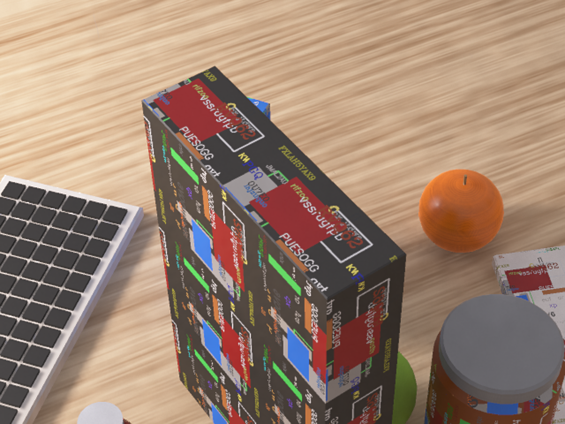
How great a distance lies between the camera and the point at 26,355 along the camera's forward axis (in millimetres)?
968

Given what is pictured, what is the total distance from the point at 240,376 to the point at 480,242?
0.277 metres

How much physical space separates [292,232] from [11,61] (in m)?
0.625

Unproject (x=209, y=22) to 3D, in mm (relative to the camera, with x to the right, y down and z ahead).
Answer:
(-72, -188, 1256)

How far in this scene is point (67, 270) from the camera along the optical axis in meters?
1.023

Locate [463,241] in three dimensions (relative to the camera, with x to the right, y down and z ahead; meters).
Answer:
(0.146, 0.024, 1.015)

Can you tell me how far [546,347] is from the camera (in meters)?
0.825

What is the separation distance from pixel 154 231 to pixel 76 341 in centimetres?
12.7

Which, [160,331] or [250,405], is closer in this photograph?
[250,405]

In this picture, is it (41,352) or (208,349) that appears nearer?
(208,349)

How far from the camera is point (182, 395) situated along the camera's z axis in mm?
962

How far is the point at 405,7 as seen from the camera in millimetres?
1266

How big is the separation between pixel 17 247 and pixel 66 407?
156mm

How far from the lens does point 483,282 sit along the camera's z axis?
1.030 m

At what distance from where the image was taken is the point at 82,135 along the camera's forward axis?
3.779ft

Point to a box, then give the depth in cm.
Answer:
(268, 268), 70.0 cm

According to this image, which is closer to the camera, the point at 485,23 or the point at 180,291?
the point at 180,291

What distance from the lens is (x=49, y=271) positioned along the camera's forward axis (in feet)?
3.357
